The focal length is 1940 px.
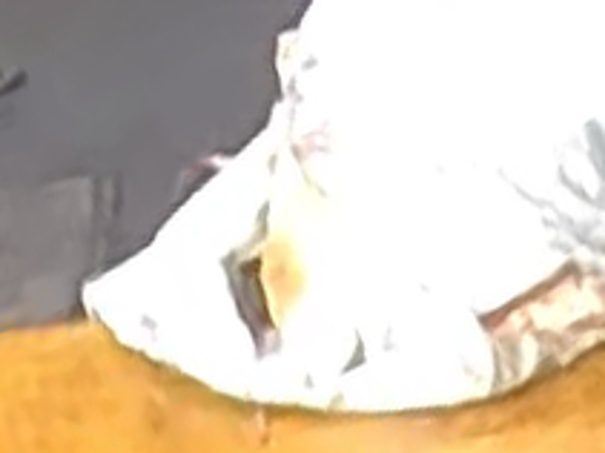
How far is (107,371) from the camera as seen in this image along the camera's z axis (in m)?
1.378

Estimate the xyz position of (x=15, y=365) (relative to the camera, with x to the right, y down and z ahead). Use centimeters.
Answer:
(-20.3, 9.8, 139.8)

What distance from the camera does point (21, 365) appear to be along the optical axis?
4.583 ft

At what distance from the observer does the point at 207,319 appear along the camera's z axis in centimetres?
139.4

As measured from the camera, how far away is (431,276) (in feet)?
4.415

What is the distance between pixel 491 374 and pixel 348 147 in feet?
0.660

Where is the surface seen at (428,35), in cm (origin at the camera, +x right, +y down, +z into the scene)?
(9.1, -13.8, 139.8)

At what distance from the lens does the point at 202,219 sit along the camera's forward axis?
143.2 cm

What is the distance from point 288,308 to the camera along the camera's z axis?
1.380 m

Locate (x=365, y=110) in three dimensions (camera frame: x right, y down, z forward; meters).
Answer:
(0.046, -0.084, 1.397)

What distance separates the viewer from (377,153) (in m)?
1.388

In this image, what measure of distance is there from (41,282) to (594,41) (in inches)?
18.85

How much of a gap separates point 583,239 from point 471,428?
0.503 ft

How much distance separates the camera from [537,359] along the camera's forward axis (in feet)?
4.354

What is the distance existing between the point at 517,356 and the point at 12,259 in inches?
17.66

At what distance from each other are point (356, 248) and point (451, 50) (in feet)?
0.523

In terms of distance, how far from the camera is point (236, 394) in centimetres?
135.7

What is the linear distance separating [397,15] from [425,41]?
0.102 ft
